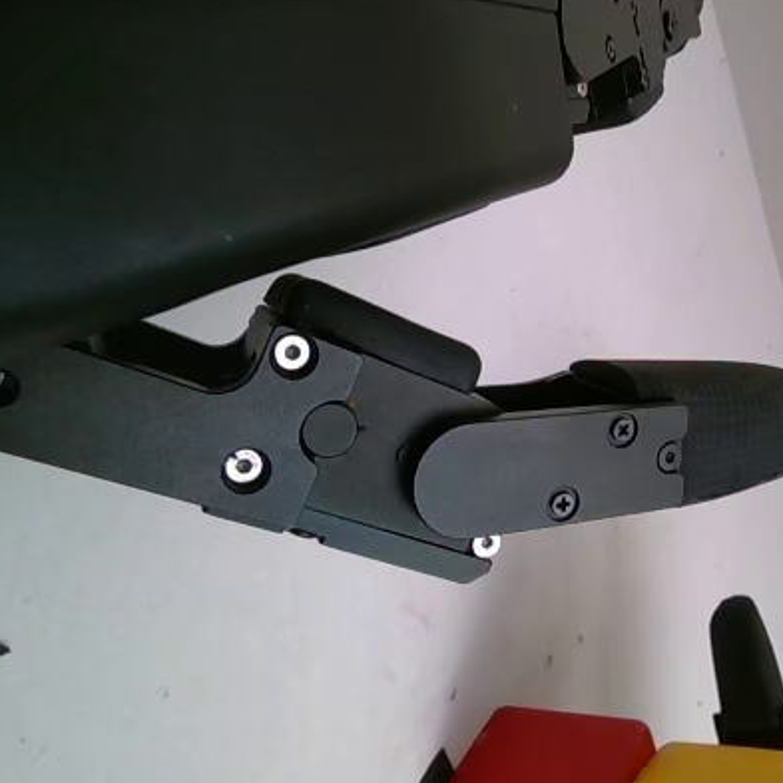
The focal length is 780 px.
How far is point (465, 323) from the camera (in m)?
0.23
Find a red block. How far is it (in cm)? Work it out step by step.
Position in the image: (538, 770)
Opposite edges: (459, 769), (642, 769)
Size in the image = 642 - 459 = 183 px
True size: about 4.8 cm
Distance = focal length * true size / size in the image = 780 * 4.8 / 183 = 20.5 cm
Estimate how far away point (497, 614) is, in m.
0.23
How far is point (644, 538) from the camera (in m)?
0.31
